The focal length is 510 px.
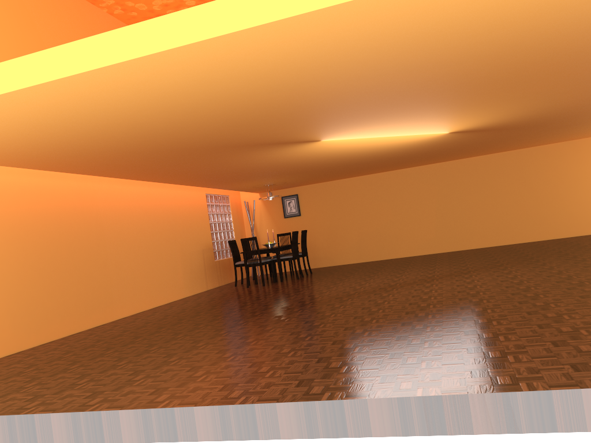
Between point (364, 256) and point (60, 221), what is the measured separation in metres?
6.07

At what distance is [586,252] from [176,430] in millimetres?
5840

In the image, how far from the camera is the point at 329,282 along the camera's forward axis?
285 inches

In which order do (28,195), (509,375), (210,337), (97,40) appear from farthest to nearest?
1. (28,195)
2. (210,337)
3. (97,40)
4. (509,375)

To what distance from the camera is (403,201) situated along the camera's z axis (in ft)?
32.8

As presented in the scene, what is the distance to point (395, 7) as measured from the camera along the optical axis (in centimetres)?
234

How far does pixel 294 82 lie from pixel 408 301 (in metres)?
2.33

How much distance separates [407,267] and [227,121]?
4.60 metres

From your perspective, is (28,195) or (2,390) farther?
(28,195)

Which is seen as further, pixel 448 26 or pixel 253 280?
pixel 253 280

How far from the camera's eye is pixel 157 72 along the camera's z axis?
2747 mm

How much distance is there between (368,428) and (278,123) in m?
2.84

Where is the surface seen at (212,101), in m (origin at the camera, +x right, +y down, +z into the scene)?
(-0.56, -0.81, 3.45)

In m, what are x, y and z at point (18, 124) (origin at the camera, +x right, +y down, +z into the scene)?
(-1.81, -0.63, 3.35)

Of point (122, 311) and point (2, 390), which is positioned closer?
point (2, 390)

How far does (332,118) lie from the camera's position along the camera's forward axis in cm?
451

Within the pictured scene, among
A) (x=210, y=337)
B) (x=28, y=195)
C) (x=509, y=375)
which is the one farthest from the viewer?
(x=28, y=195)

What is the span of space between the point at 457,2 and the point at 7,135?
304 cm

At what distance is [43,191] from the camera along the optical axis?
5.54 meters

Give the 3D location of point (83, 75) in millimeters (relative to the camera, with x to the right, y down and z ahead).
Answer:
(-1096, -753, 2644)

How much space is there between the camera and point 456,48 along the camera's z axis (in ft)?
10.0

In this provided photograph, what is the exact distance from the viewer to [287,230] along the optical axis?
10669 millimetres

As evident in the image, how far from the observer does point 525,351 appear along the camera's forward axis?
2580mm
